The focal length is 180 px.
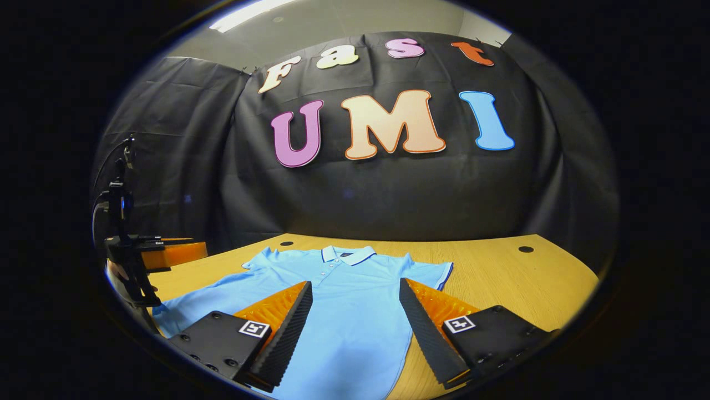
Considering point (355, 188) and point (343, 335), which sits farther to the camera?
point (355, 188)

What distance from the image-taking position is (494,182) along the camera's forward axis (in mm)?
483

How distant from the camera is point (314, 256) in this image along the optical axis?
51.7 cm

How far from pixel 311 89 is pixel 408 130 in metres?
0.515

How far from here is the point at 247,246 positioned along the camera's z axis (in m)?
0.587

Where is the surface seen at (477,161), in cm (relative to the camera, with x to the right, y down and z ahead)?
(43.1, -17.3, 49.8)

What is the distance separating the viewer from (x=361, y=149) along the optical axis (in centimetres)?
62.6

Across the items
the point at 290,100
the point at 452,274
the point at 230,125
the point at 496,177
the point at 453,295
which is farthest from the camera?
the point at 230,125

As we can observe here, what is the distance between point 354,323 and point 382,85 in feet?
2.828

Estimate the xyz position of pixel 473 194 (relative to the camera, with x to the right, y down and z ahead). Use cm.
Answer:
(41.8, -4.2, 52.1)

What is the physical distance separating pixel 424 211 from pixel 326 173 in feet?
1.321

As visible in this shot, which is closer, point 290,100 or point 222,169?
point 290,100

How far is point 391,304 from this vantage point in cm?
26.3

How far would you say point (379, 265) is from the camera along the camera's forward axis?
0.439 meters

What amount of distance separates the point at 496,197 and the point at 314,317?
0.679m

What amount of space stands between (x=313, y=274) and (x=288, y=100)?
0.860m

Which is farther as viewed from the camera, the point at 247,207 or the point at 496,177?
the point at 247,207

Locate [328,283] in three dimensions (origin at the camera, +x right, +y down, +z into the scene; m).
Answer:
(-0.059, 0.194, 0.354)

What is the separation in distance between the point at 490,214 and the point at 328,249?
596 millimetres

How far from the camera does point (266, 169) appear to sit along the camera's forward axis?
0.752 metres

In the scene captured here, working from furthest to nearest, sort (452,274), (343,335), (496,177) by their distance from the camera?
(496,177), (452,274), (343,335)

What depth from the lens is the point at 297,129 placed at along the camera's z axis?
0.688 metres

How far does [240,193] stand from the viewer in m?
0.792
